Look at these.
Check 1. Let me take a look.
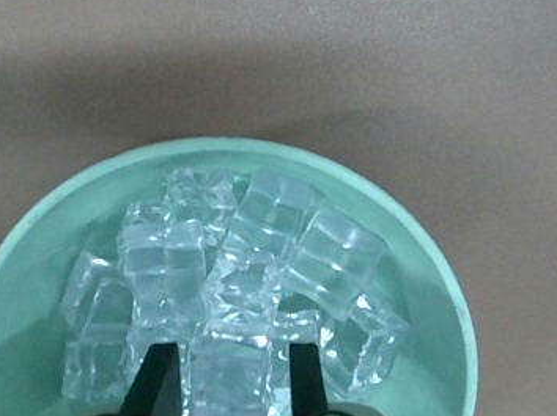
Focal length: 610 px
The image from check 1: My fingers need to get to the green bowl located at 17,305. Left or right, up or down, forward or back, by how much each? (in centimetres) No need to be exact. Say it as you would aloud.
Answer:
Six centimetres to the left; two centimetres up; one centimetre forward.
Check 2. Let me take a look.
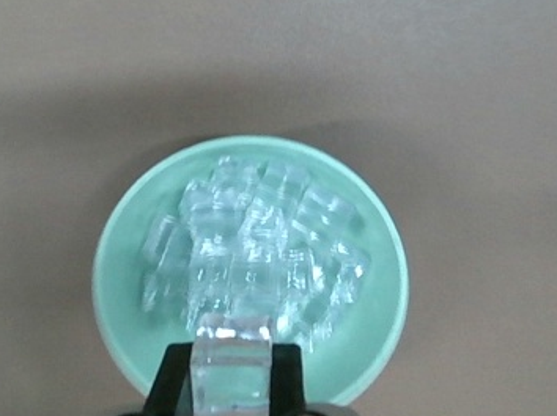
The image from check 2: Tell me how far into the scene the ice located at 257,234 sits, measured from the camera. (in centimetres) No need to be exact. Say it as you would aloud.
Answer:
Twenty-nine centimetres.
